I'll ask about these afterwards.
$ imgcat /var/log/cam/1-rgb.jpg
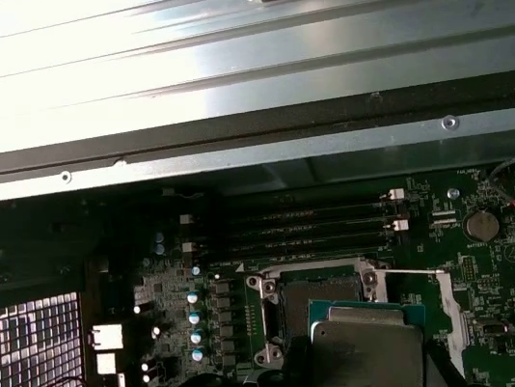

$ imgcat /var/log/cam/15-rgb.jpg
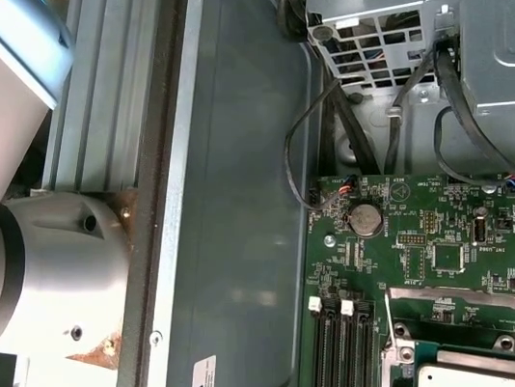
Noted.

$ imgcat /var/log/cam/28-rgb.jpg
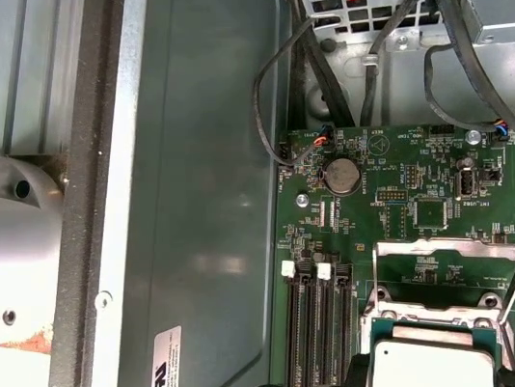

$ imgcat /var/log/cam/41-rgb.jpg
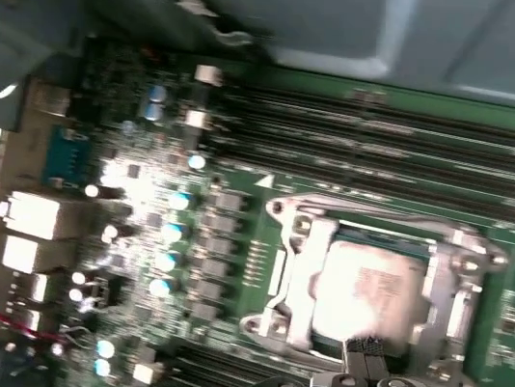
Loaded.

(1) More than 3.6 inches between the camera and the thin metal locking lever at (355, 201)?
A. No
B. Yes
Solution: B
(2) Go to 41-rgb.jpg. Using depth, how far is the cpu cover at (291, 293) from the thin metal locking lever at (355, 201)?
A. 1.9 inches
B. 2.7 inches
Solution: A
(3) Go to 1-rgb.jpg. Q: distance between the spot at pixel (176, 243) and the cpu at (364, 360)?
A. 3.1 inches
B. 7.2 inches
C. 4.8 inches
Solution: B
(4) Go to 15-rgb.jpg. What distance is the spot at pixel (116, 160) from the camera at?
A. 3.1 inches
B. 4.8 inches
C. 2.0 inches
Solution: B
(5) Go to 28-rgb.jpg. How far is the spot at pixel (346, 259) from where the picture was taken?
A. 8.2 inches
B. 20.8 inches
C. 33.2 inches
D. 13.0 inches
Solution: A
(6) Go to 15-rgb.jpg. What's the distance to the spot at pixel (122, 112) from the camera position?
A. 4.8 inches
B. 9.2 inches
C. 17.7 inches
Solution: A
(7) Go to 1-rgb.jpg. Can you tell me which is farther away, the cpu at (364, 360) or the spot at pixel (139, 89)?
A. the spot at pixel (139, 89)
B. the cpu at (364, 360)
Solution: A
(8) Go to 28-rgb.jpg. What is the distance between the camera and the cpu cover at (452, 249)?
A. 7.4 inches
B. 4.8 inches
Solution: A
